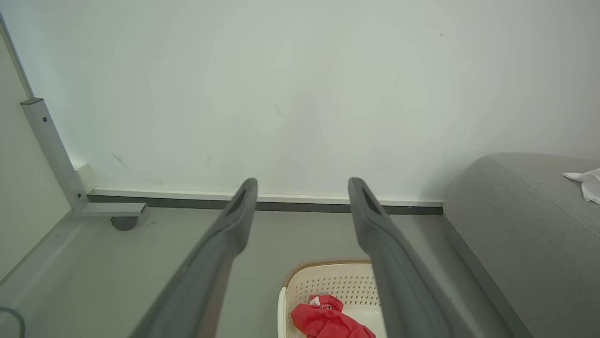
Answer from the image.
(1) Compare the depth of the basket @ (324, 269) and the small caster @ (124, 223); which is closer to the camera? Use a full sentence.
Solution: Between the basket @ (324, 269) and the small caster @ (124, 223), the one more in the foreground is the basket.
(2) Is the point at (119, 270) at a shallower depth than the point at (526, 321)?
Solution: no
(3) Find the distance between the grey metal post @ (52, 145) and the basket @ (324, 269). Reply in plain English.
Solution: Straight-line distance, the grey metal post @ (52, 145) to the basket @ (324, 269): 68.8 cm.
(4) What is the depth value of the point at (313, 92)? Use a full sentence.
Solution: Along the camera's viewing axis, the point at (313, 92) is 59.5 cm out.
(5) Quick one: depth of the grey metal post @ (52, 145)? Use a full sentence.
Solution: Measured from the camera, the grey metal post @ (52, 145) is 50.1 cm away.
